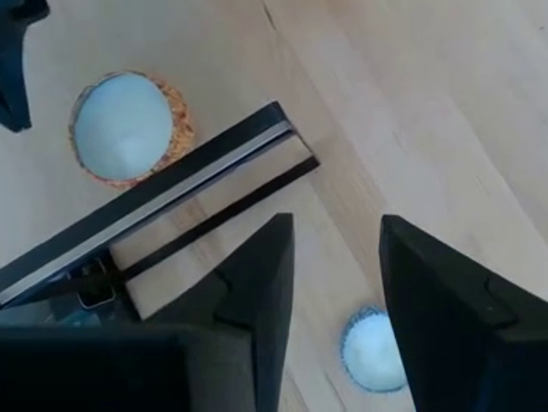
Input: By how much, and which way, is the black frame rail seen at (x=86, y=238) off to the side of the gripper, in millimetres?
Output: left by 117
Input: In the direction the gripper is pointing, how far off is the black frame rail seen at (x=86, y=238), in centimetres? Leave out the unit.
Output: 10.2
